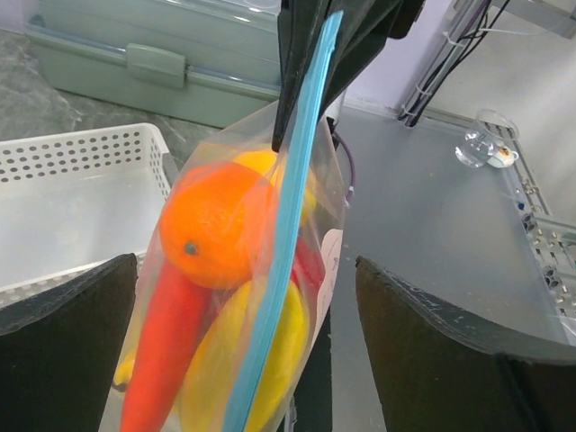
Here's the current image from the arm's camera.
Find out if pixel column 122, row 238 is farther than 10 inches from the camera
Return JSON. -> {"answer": true}
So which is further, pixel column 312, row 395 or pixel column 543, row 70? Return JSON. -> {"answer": "pixel column 543, row 70"}
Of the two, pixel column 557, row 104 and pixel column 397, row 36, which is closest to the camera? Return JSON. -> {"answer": "pixel column 397, row 36"}
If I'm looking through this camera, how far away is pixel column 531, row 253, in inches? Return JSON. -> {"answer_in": 28.5}
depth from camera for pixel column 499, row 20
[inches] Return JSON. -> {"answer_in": 29.2}
